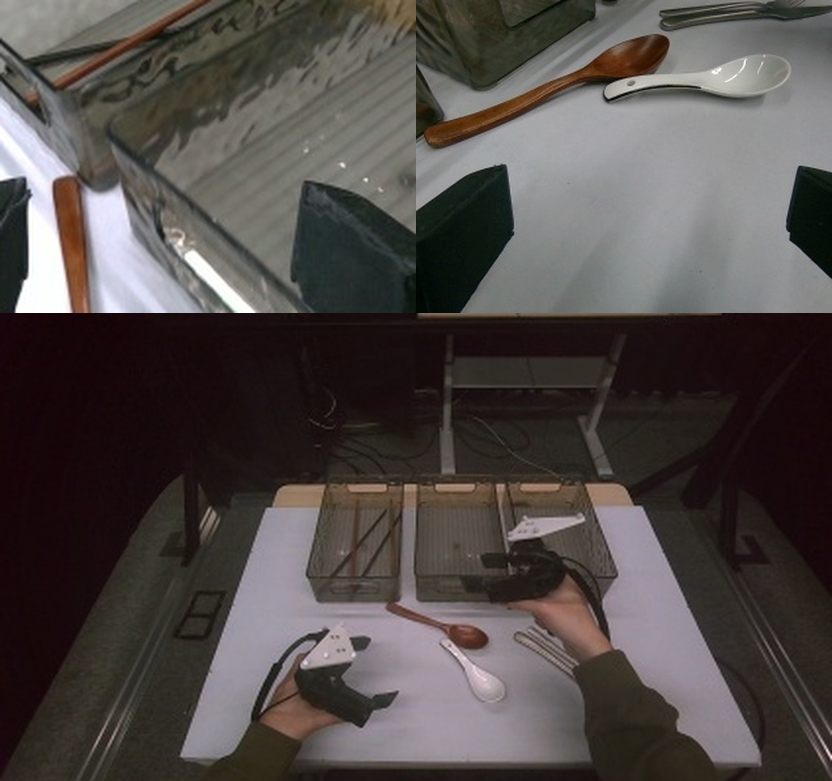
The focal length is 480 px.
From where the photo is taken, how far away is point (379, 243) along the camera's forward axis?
0.079 meters

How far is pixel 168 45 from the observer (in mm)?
240

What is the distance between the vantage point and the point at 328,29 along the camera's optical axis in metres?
0.285

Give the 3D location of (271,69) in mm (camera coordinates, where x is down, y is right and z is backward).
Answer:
(-46, 32, -268)

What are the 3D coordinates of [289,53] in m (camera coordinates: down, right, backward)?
(-0.054, 0.042, -0.271)

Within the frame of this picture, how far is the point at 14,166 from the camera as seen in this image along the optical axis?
0.944ft

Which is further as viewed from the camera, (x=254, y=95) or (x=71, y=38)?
(x=71, y=38)

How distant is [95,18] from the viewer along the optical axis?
0.387 meters

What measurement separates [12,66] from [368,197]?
205 mm

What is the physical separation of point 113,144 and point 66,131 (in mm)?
59

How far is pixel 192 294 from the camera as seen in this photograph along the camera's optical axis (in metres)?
0.225

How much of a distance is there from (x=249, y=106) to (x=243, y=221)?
0.208 ft

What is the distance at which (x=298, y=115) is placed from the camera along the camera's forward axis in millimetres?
309

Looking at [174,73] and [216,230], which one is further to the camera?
[174,73]

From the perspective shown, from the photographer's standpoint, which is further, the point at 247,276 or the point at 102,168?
the point at 102,168

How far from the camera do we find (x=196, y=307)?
225 mm

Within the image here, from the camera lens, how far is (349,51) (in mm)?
315

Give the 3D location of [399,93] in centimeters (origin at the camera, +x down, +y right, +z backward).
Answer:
(-3.8, 11.4, -32.0)

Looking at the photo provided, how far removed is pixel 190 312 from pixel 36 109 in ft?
0.485

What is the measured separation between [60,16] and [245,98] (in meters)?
0.183

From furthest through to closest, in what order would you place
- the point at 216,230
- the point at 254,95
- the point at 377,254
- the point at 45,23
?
1. the point at 45,23
2. the point at 254,95
3. the point at 216,230
4. the point at 377,254

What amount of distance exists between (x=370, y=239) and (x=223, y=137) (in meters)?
0.194

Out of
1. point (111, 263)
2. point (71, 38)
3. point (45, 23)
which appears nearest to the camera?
point (111, 263)
